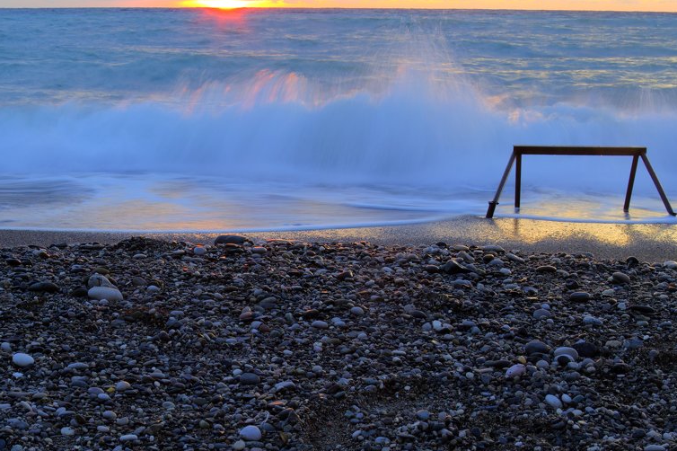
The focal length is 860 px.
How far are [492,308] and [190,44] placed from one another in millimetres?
24637

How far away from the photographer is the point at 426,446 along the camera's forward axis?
3.29 meters

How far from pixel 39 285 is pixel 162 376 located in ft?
4.40

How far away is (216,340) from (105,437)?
3.41 feet

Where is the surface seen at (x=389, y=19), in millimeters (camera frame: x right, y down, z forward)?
(2575, -10608, 45323)

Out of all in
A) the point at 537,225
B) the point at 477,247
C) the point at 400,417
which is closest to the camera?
the point at 400,417

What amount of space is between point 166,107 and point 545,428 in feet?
42.4

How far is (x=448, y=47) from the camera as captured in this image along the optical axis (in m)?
27.8

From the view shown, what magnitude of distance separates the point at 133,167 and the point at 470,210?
17.7 ft

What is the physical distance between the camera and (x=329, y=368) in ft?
12.9

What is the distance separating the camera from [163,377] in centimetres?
373

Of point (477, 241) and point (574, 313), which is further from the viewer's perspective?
point (477, 241)

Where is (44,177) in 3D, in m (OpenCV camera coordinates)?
(-3.72, -0.61, 10.72)

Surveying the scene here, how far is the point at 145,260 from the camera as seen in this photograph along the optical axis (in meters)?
5.46

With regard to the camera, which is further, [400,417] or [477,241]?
[477,241]

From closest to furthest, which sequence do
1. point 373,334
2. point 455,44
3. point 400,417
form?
1. point 400,417
2. point 373,334
3. point 455,44

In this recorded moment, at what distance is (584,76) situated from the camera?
20959 millimetres

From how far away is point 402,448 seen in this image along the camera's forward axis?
3261mm

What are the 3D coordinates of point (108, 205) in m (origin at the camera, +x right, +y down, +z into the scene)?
(-2.42, -0.21, 8.94)

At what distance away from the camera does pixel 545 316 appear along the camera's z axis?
467 cm

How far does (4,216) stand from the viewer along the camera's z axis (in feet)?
26.2

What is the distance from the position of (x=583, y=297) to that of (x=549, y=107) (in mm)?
12484
